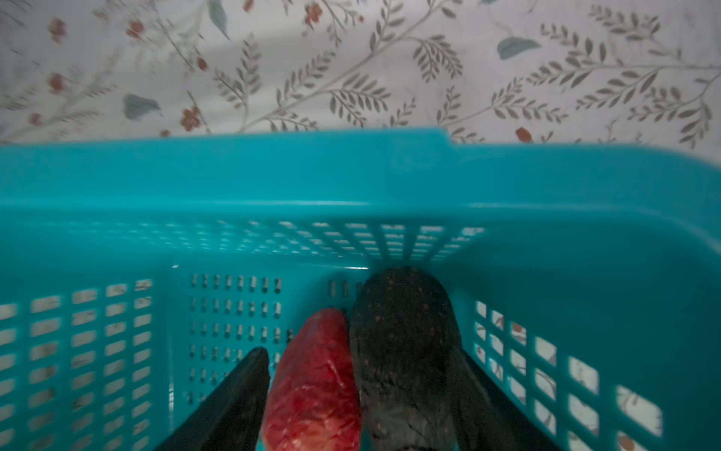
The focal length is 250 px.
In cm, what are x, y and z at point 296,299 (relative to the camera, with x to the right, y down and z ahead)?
(-4.0, 4.9, 16.4)

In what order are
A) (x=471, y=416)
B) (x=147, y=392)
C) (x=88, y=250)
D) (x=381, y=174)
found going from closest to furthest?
1. (x=381, y=174)
2. (x=471, y=416)
3. (x=88, y=250)
4. (x=147, y=392)

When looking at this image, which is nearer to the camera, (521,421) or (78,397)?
(521,421)

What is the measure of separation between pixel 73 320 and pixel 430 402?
0.182m

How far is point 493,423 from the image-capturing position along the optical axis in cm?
6.3

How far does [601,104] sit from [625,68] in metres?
0.021

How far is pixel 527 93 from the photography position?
143 millimetres

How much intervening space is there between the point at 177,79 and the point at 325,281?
172 millimetres

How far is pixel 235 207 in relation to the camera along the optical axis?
57 millimetres

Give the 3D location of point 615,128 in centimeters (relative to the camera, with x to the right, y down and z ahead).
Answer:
(13.9, -4.6, 13.6)

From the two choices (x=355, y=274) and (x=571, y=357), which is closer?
(x=571, y=357)

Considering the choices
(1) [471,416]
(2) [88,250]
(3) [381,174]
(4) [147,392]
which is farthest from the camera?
(4) [147,392]

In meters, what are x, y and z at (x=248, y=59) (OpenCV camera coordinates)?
(-0.075, -0.102, 0.173)

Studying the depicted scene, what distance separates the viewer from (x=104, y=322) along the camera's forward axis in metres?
0.144

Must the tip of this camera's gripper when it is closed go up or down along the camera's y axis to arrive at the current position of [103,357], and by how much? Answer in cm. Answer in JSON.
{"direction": "down", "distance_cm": 2.4}

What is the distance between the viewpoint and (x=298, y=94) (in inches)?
6.55

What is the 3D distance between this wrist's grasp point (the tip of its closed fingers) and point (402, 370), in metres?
0.020

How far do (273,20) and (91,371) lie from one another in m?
0.226

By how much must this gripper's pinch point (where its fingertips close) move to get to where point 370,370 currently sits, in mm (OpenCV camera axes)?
(6, 7, 8)

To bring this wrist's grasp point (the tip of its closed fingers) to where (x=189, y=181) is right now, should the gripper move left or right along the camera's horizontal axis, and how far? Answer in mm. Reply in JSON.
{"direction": "left", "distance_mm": 37}

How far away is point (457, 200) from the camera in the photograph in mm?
49

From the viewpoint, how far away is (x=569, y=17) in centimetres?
14.0

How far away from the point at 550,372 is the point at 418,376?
0.044m

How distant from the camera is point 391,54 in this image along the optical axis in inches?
6.16

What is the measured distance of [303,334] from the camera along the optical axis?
0.131 metres

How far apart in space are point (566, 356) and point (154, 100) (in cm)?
26.8
